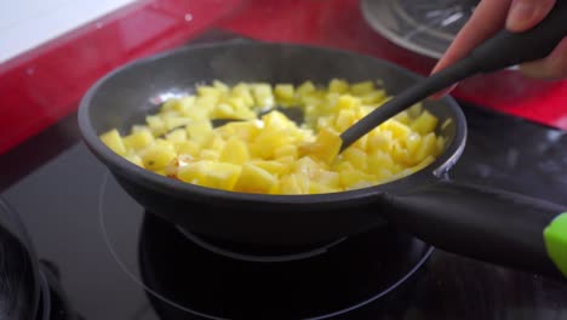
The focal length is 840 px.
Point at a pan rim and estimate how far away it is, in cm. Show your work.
Position in the image: (216, 194)
Endpoints: (81, 132), (459, 150)
Apparent size = sqrt((459 - 81)^2 + (150 - 132)^2) = 378 px
Physical size ≈ 25.5 cm
Distance from the camera = focal length * physical size / apparent size = 840 * 25.5 / 378 = 56.7 cm
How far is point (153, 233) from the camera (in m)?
0.653
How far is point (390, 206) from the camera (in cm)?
54.2
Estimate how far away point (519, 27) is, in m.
0.588
